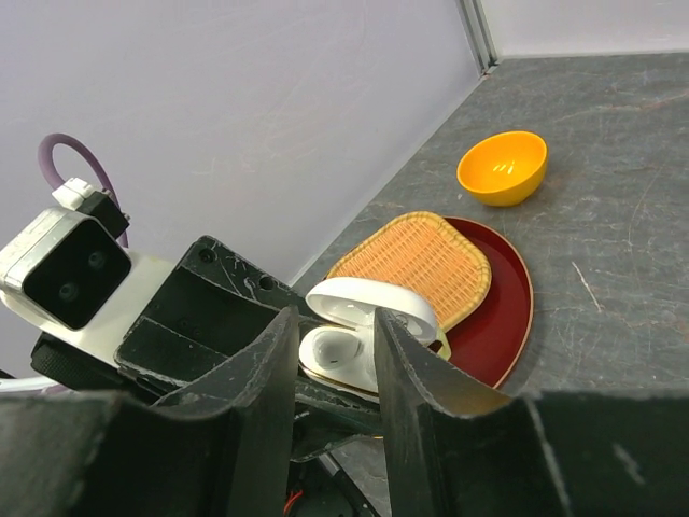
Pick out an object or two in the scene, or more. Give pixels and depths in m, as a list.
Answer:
- table (614,259): 0.440 m
- red plate (506,313): 0.459 m
- woven mat (415,253): 0.564 m
- orange bowl (503,167): 0.566 m

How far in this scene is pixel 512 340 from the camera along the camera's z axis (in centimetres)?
43.5

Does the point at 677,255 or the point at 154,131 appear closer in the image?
the point at 677,255

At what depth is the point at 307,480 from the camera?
1.479 feet

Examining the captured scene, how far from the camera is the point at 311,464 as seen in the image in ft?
1.508

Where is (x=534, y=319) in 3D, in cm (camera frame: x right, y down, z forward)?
(20.3, 6.3, 44.3)

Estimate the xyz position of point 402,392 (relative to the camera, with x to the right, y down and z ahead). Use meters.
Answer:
(0.012, 0.027, 0.086)

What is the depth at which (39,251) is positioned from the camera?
0.167 meters

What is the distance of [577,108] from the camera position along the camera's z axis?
607 millimetres

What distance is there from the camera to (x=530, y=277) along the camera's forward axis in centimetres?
44.6

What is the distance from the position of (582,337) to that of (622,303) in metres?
0.052

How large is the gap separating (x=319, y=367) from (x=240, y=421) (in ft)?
0.359

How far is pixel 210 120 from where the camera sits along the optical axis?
60.2 centimetres

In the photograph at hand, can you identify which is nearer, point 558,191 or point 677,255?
point 677,255

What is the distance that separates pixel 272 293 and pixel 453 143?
58.9 centimetres

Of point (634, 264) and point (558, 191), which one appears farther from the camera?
point (558, 191)

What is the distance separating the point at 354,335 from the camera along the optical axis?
17.2 cm

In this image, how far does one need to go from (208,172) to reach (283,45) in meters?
0.221
